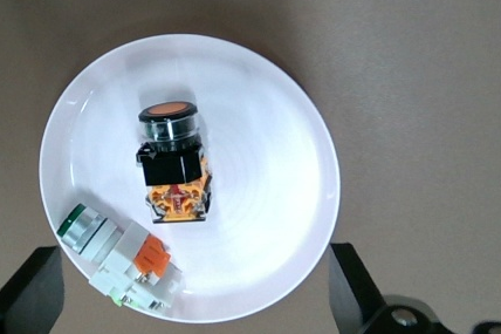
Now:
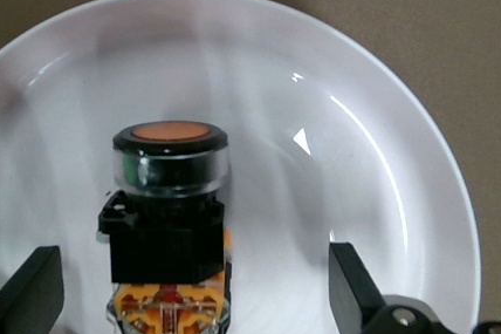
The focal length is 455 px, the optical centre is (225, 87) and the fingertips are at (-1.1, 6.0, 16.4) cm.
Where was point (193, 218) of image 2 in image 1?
[182, 150]
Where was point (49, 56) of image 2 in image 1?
[101, 75]
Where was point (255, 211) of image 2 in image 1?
[221, 144]
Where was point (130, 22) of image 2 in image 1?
[143, 53]
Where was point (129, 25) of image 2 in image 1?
[142, 54]
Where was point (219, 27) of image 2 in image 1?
[192, 52]
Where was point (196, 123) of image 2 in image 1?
[181, 102]
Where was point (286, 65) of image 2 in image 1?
[231, 69]
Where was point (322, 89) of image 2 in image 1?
[252, 80]
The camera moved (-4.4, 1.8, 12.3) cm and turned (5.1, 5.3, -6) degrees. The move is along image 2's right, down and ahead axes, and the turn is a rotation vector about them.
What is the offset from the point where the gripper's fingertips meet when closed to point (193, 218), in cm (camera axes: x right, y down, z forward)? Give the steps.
Same point in image 1: (182, 150)
Lens distortion: small
Without the rotation = (182, 150) rotated by (-5.1, -5.3, 6) degrees = (129, 186)
Shift in x = 129 - 193 = -64 px
Pixels from centre = 129 - 225 = -96 px
Depth = (focal length · move right - pixels from centre · move ahead) / shift = (455 · (-4.4) - (-96) · 12.3) / (-64) = (-2002 - (-1180.8)) / (-64) = -821.2 / (-64) = 12.8 cm
Right of the camera = (x - centre x) · depth / focal length = (193 - 225) · 12.8 / 455 = -0.9 cm
Down from the camera = (y - centre y) · depth / focal length = (218 - 87) · 12.8 / 455 = 3.7 cm
From the fingertips = (right, down, depth) - fingertips = (-0.9, 3.7, 12.8) - (-1.1, 6.0, 16.4) = (0.2, -2.3, -3.6) cm
Is that point where the fingertips would close? no
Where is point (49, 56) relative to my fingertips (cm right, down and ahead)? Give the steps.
Same point in image 1: (101, 75)
Lens distortion: small
Without the rotation = (101, 75) rotated by (-5.1, -5.3, 6) degrees = (54, 100)
Shift in y = 100 - 56 = 44 px
Pixels from centre = 100 - 87 = 13 px
Depth = (focal length · move down - pixels from centre · move ahead) / shift = (455 · 1.8 - 13 · 12.3) / 44 = (819 - 159.9) / 44 = 659.1 / 44 = 15.0 cm
Right of the camera = (x - centre x) · depth / focal length = (49 - 225) · 15.0 / 455 = -5.8 cm
Down from the camera = (y - centre y) · depth / focal length = (56 - 87) · 15.0 / 455 = -1.0 cm
From the fingertips = (right, down, depth) - fingertips = (-5.8, -1.0, 15.0) - (-1.1, 6.0, 16.4) = (-4.7, -7.0, -1.4) cm
Is that point where the fingertips would close? no
